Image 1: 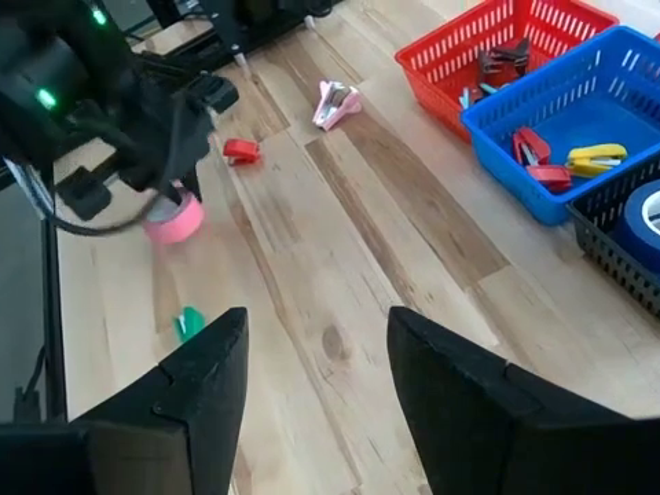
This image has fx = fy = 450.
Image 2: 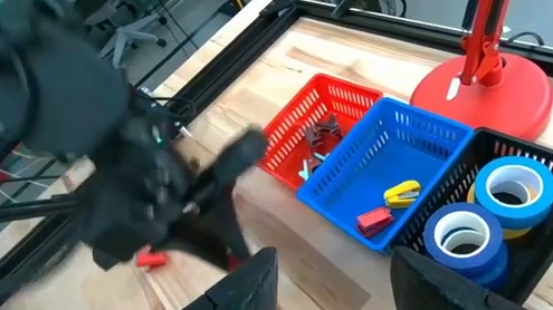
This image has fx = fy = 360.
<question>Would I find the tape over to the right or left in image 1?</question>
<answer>left</answer>
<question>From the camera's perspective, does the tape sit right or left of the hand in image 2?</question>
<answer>right</answer>
